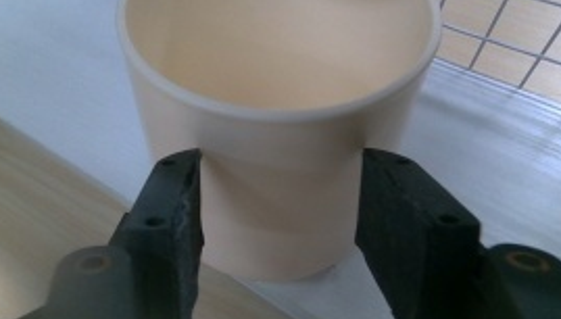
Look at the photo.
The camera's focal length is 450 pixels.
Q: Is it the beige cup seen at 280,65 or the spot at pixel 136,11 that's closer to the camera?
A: the spot at pixel 136,11
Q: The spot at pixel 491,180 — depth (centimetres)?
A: approximately 20.0 cm
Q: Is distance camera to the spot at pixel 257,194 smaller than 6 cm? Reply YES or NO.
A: NO
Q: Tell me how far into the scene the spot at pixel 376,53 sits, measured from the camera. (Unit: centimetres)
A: approximately 16.8 cm
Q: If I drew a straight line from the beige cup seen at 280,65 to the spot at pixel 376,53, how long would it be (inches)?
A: approximately 1.7 in
